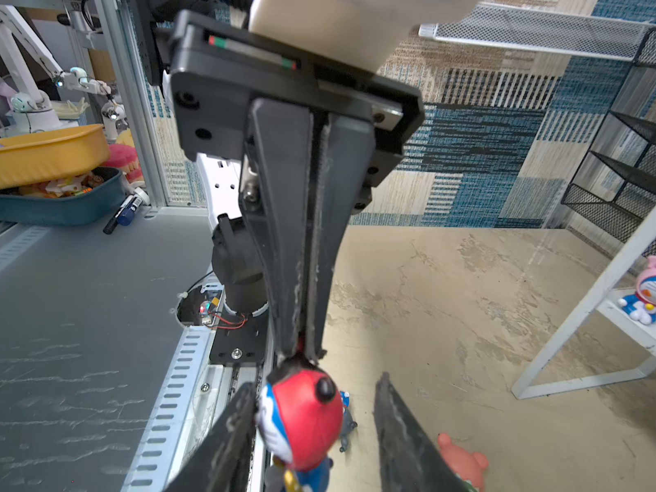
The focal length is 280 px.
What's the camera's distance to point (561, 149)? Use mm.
684 millimetres
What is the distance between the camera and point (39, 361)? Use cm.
32.8 centimetres
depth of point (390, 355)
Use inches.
15.3 inches
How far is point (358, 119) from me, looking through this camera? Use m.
0.103 metres
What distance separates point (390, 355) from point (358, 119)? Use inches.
13.6 inches
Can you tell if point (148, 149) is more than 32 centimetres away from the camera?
Yes
